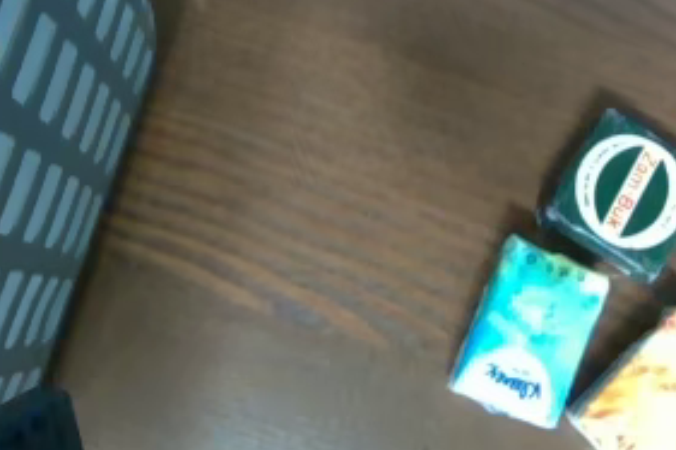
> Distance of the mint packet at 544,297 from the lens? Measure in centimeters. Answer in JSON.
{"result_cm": 36}
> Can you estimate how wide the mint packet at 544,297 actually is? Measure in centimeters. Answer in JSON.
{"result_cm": 5}
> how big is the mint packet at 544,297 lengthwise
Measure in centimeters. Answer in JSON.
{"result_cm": 7}
